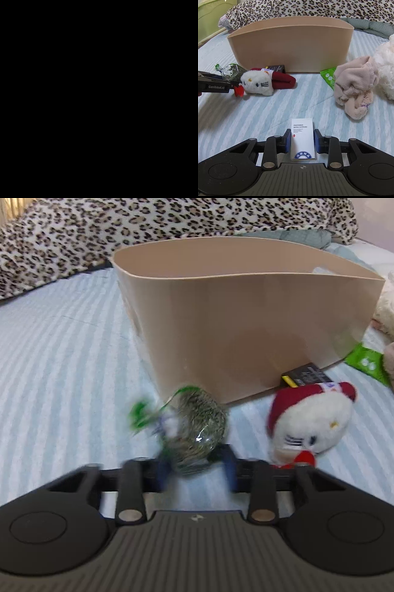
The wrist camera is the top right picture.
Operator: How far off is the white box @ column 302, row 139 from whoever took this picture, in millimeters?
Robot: Approximately 125 millimeters.
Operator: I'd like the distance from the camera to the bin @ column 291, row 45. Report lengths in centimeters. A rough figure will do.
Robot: Approximately 20 centimeters.
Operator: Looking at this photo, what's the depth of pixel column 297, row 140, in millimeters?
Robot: Approximately 125 millimeters.
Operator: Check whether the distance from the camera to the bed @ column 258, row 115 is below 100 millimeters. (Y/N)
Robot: N.
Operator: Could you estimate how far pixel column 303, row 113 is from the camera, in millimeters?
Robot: Approximately 184 millimeters.
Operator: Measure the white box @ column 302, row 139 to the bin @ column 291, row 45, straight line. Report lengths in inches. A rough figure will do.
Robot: Approximately 7 inches.
